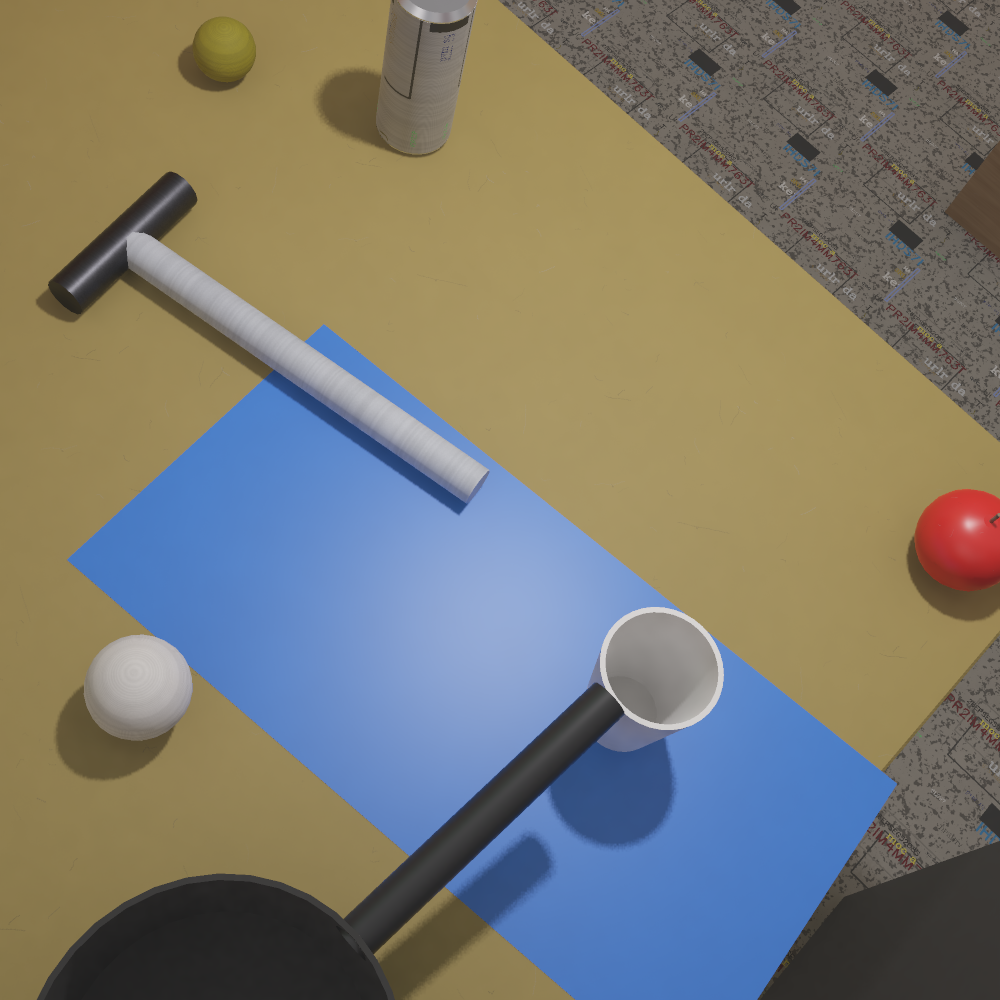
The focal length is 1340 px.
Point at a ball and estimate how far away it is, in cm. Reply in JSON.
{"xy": [224, 49], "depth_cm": 90.1}
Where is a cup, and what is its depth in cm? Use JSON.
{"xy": [657, 675], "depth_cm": 78.3}
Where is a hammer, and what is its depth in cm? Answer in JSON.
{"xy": [251, 330], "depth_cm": 83.1}
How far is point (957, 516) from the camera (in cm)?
82.6
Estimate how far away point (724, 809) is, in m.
0.781
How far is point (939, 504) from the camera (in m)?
0.840
